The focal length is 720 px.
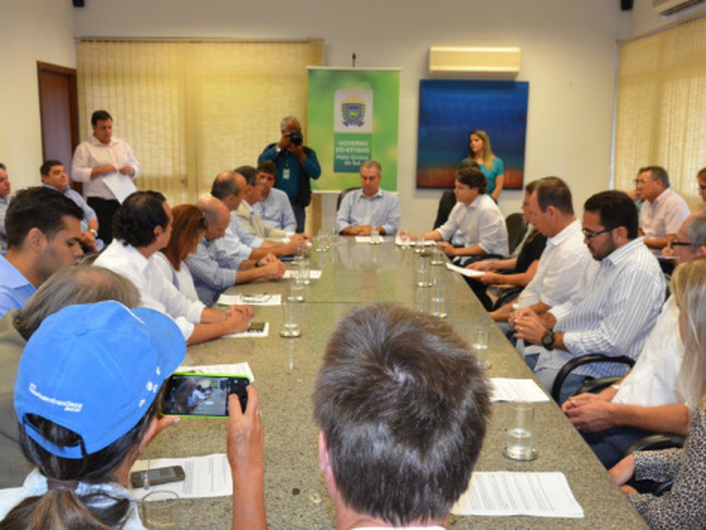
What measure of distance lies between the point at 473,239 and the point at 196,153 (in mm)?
3952

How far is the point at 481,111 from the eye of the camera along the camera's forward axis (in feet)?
27.4

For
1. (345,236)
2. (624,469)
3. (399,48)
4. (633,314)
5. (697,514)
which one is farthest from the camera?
(399,48)

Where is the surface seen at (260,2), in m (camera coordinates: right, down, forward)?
(-1.04, -2.95, 8.16)

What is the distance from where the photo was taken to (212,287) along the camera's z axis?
423 cm

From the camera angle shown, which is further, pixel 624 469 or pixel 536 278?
pixel 536 278

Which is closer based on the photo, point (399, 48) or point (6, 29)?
point (6, 29)

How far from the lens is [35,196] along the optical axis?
2555mm

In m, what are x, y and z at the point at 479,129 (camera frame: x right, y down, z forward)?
(1.47, -1.57, 8.37)

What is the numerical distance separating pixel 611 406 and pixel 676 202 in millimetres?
4381

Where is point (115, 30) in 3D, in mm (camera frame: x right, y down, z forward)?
(-2707, -2673, 8291)

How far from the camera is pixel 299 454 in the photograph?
182cm

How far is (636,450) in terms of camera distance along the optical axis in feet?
7.04

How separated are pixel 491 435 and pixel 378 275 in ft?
7.96

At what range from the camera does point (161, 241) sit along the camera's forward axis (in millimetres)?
3066

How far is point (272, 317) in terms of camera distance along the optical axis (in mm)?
3257

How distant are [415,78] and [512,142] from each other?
1.35 meters

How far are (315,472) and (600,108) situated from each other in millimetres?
7656

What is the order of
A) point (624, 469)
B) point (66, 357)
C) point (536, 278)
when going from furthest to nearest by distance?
point (536, 278)
point (624, 469)
point (66, 357)

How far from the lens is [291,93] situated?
8.29 m

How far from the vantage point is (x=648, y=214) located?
21.0ft

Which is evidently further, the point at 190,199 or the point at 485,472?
the point at 190,199

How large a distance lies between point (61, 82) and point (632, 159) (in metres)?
6.38
